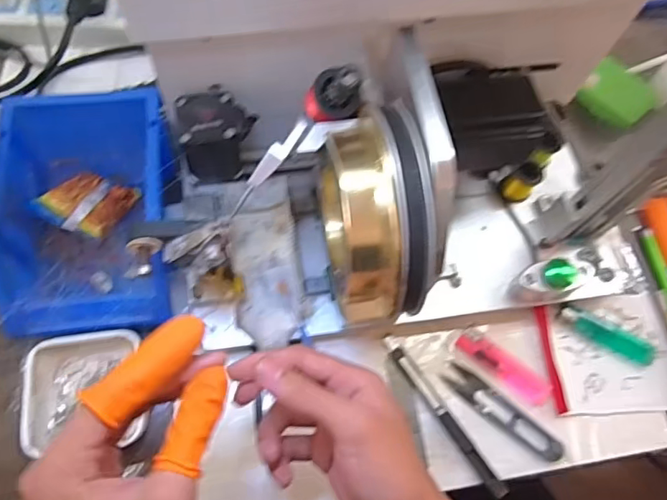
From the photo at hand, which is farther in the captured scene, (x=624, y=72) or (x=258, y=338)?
(x=624, y=72)

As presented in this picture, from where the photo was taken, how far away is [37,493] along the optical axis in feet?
0.704

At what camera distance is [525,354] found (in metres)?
0.449

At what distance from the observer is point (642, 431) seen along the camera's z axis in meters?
0.431

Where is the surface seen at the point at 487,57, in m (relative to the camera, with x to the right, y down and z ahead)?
(0.118, -0.149, 0.420)

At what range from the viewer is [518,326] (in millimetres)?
457

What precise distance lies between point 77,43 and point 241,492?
410 millimetres

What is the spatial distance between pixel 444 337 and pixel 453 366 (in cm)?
2.4

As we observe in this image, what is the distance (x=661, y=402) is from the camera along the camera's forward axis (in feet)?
1.424

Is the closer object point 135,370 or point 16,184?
point 135,370

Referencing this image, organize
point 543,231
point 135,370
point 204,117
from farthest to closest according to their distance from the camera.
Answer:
point 543,231
point 204,117
point 135,370

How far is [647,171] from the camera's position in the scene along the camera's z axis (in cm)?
36.0

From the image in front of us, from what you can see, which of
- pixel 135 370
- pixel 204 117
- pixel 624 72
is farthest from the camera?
pixel 624 72

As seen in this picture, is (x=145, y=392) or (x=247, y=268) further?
(x=247, y=268)

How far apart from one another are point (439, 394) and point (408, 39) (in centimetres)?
26.7

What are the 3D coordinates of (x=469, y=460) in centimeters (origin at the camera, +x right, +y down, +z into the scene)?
(10.1, 15.8, 40.6)

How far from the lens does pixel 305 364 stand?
0.311 metres

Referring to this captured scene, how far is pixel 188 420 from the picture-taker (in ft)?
0.798

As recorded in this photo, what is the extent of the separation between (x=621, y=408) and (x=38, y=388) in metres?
0.445

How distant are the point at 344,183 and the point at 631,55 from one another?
462mm

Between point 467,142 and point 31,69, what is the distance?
1.330 ft

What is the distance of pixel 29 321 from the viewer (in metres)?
0.379

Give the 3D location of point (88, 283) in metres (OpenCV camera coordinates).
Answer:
(-0.198, 0.027, 0.426)
